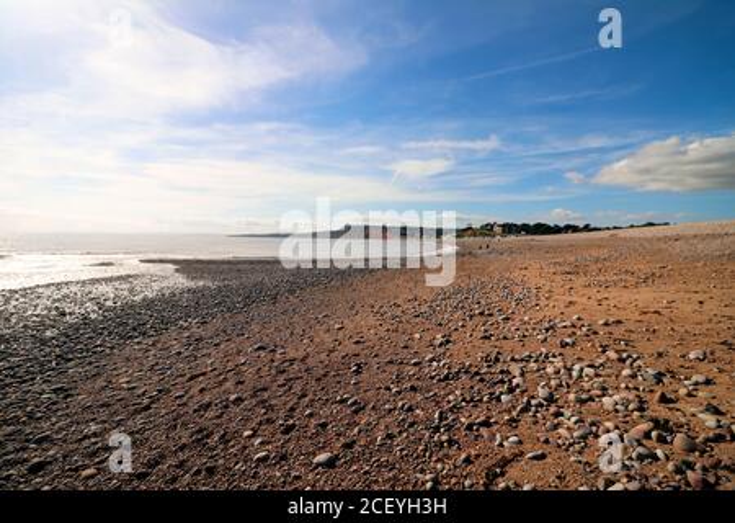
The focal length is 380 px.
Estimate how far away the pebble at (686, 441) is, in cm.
446.5
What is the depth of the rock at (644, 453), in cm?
439.5
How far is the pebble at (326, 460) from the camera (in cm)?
517.2
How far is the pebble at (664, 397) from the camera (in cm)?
560.2
